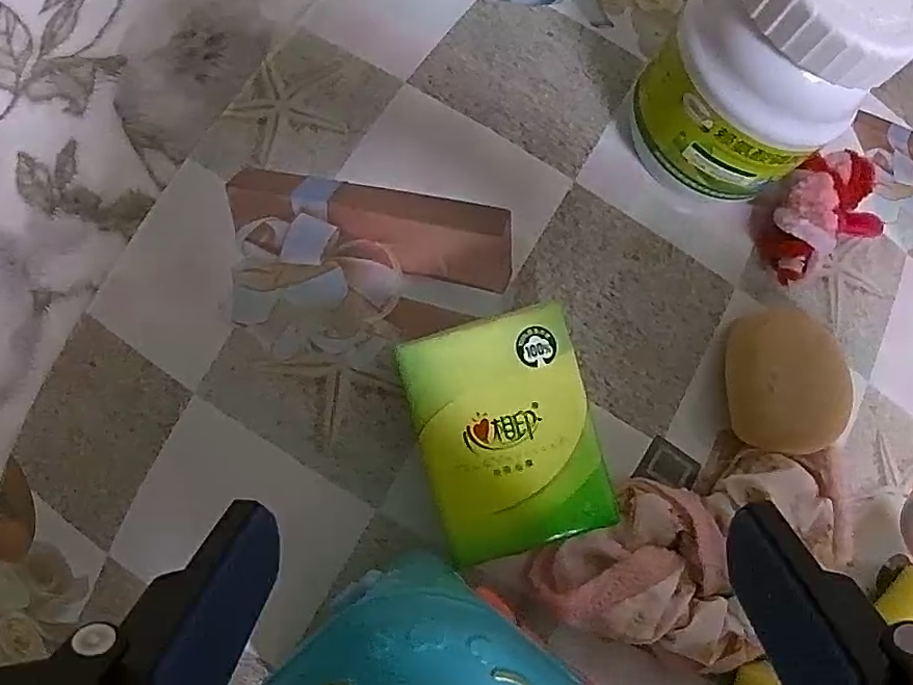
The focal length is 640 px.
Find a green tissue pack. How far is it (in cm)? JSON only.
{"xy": [498, 399], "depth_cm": 16.4}
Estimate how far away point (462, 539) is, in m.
0.161
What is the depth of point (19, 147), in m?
0.180
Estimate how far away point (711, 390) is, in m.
0.199
